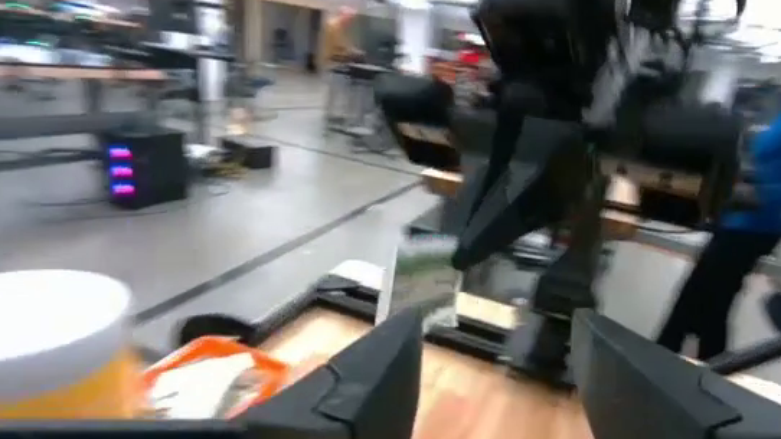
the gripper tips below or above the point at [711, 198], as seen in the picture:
Below
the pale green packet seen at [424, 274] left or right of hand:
Left
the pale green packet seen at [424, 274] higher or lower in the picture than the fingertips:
Higher
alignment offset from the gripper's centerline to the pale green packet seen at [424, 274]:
Left 2.5 cm; down 2.0 cm
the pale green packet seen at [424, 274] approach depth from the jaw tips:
8.9 cm
